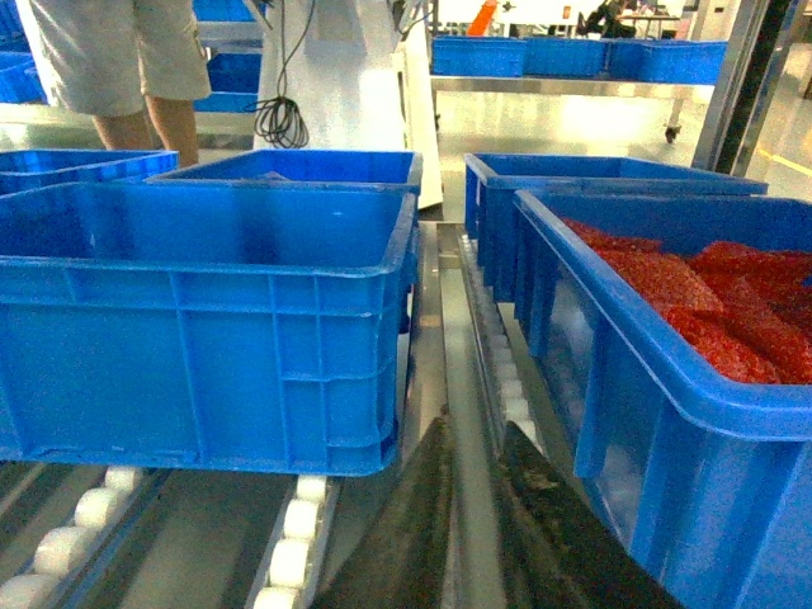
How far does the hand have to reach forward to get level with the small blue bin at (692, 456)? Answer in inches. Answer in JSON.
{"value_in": 3.4}
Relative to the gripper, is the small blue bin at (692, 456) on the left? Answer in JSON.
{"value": false}
